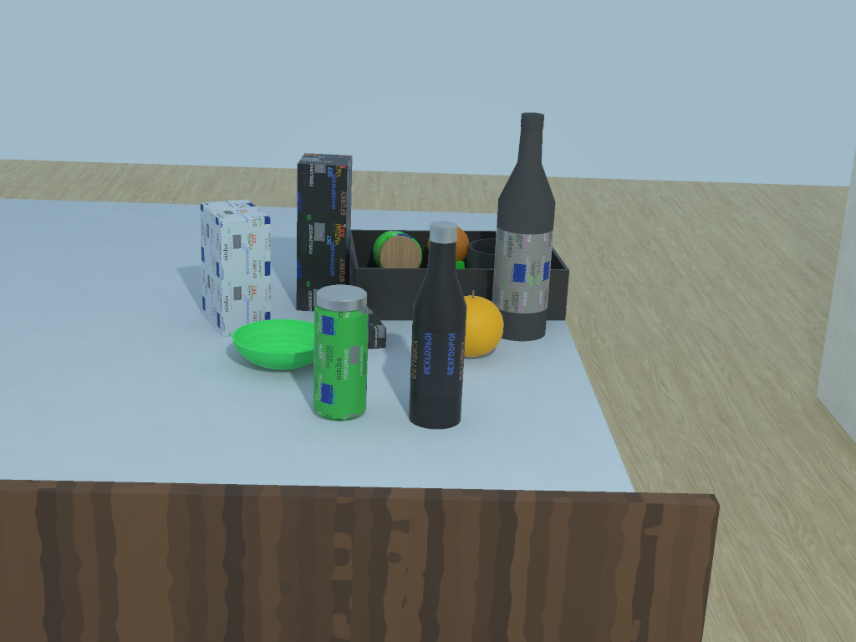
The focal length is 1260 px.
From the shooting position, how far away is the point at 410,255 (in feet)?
5.845

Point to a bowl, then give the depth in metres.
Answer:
(277, 342), 1.634 metres

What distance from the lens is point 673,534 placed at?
40.64 inches

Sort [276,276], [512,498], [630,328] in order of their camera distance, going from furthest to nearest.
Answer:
[630,328], [276,276], [512,498]

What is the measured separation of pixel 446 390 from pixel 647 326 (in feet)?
9.400

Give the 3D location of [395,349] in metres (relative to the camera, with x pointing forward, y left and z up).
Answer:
(1.653, 0.042, -0.038)

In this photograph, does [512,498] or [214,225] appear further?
[214,225]

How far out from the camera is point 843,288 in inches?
136.73

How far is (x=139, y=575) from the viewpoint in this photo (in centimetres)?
102.8

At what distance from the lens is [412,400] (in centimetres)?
142.8

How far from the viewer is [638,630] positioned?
1.062m

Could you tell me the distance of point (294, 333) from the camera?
1.640 meters

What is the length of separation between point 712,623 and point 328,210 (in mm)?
1304

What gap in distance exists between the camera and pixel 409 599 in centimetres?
104.4

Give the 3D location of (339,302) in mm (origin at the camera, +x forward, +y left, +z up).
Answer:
(1381, 97, 21)

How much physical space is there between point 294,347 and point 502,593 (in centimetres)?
65.8

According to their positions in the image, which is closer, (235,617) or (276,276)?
(235,617)

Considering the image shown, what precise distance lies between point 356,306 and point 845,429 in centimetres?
240.0
